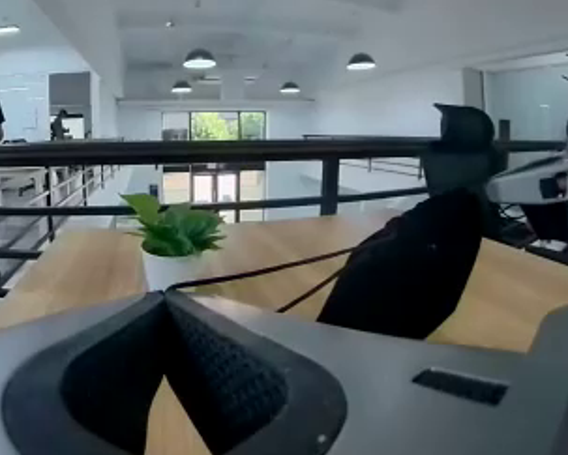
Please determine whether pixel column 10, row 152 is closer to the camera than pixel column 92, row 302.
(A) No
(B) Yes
A
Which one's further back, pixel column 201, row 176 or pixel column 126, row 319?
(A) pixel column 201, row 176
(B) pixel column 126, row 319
A
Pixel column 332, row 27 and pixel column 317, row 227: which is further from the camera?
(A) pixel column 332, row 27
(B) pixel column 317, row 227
A
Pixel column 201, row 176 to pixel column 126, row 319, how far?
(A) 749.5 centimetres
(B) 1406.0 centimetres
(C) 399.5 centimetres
A
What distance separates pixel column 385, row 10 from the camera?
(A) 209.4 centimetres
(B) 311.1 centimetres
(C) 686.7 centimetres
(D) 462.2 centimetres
D
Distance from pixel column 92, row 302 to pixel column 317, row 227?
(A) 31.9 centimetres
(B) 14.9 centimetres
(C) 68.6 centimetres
C
